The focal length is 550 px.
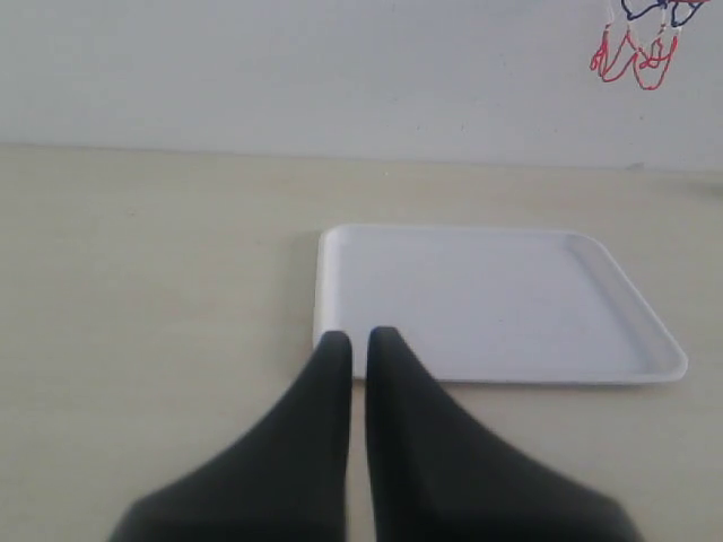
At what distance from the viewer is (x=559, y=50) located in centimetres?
61.0

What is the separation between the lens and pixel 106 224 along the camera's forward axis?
1.724 feet

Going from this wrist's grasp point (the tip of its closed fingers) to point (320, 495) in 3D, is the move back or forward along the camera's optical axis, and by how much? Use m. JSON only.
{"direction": "back", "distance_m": 0.062}

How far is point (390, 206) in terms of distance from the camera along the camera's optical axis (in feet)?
1.922

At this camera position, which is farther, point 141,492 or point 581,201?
point 581,201

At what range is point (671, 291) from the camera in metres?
0.476

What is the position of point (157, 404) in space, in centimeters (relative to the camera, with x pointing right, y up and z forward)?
(-12.5, -9.8, 34.6)

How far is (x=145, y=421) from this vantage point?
0.335 meters

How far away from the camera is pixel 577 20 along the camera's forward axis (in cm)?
59.4

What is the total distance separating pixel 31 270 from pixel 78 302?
0.067 meters

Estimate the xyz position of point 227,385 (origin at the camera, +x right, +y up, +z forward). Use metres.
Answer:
(-0.086, -0.091, 0.362)

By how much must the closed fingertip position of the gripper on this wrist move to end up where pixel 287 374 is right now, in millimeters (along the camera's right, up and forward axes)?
(-50, -54, 253)

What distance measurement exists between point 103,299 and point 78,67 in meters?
0.315

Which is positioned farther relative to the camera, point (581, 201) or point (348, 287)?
point (581, 201)

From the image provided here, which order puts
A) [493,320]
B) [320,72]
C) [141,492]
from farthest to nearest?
[320,72], [493,320], [141,492]

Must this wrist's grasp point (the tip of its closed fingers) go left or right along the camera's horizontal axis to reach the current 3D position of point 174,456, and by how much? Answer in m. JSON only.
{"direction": "left", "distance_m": 0.105}

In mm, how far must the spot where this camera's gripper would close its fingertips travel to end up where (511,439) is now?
251

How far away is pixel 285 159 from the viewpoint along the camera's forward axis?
678mm

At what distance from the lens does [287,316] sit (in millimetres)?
424

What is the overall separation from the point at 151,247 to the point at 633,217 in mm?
482

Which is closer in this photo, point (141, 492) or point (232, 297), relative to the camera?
point (141, 492)

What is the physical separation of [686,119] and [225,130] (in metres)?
0.538

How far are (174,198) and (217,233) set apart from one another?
0.090 meters

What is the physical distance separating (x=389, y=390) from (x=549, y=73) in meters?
0.612

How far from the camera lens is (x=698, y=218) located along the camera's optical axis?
59.5 centimetres

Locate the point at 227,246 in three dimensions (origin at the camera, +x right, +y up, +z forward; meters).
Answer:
(-0.119, -0.001, 0.504)

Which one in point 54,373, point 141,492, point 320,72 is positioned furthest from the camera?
point 320,72
